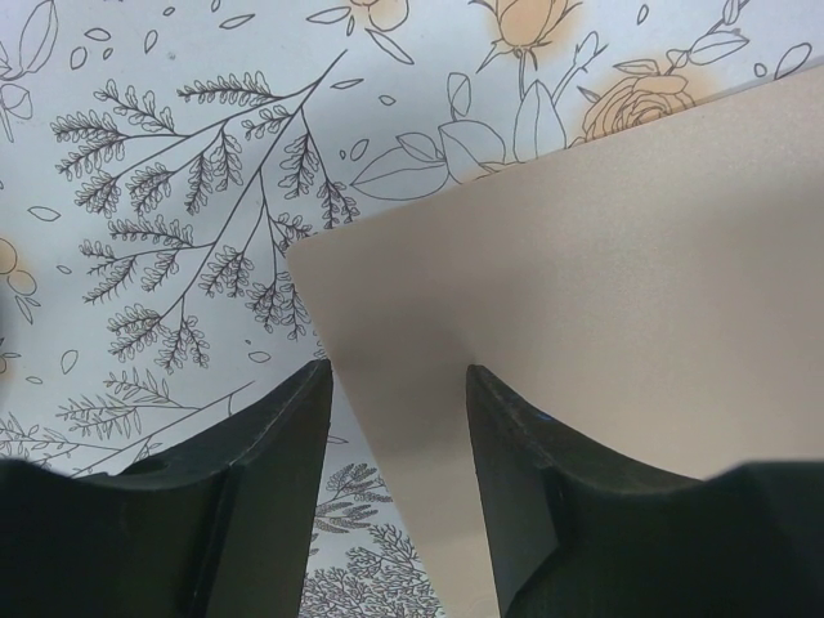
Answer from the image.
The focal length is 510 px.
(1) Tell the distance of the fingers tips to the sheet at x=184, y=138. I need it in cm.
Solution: ~8.8 centimetres.
